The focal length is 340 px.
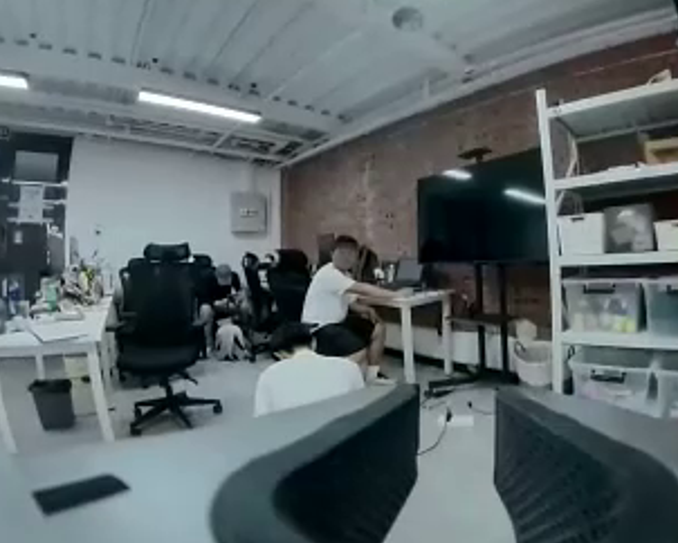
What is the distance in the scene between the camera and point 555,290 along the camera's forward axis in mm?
1540

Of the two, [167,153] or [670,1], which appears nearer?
[670,1]

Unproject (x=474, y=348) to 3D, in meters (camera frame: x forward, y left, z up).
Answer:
(2.690, -1.106, -0.683)

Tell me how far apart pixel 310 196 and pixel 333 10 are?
9.977 feet

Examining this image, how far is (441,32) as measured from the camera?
7.358 ft

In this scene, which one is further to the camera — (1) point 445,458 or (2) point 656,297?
(1) point 445,458

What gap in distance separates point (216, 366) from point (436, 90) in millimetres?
3512

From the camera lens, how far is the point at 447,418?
2022 mm

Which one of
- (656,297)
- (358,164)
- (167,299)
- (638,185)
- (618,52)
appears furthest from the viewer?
(358,164)

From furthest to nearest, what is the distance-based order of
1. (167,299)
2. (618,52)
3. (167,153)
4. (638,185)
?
1. (167,153)
2. (167,299)
3. (618,52)
4. (638,185)

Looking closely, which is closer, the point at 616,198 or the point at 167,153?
the point at 616,198

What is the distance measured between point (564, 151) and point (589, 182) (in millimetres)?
552

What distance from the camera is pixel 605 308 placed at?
1.368 m

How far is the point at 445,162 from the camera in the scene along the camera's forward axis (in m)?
2.869

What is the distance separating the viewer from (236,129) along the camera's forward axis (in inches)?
171.94

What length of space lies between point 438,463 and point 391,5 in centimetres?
294.6

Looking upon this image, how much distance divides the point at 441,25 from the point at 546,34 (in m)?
0.901

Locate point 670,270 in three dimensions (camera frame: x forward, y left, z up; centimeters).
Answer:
(128.8, -179.0, -5.6)

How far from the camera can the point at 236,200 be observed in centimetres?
540.9

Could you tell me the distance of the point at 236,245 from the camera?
5441mm

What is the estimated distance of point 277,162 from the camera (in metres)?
5.479

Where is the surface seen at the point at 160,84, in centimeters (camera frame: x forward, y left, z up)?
(308.6, 186.6, 173.6)

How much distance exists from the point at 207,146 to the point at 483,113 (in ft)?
12.491
